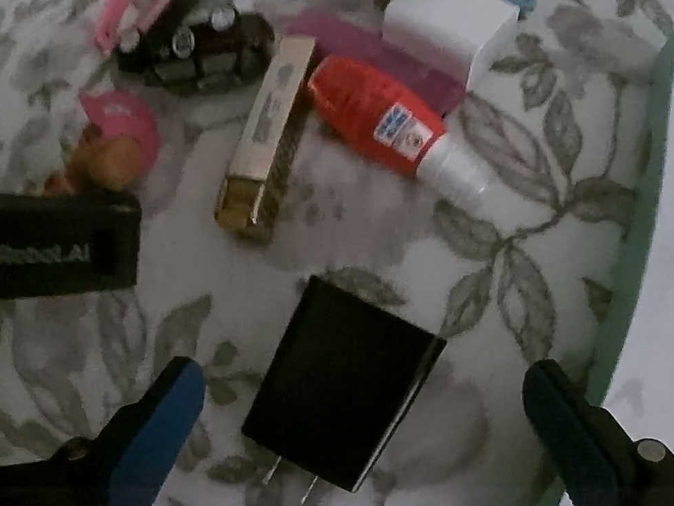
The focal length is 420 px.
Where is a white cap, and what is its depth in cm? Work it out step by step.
Position in the image: (449, 165)
Edge pixels: (427, 151), (482, 193)
Size in the image = sqrt((482 - 427)^2 + (193 - 151)^2) = 69 px
Real size: about 2.3 cm
Depth = focal length * real size / size in the image = 420 * 2.3 / 69 = 14.0 cm
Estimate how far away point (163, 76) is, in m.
0.150
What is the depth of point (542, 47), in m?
0.170
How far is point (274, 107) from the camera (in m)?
0.144
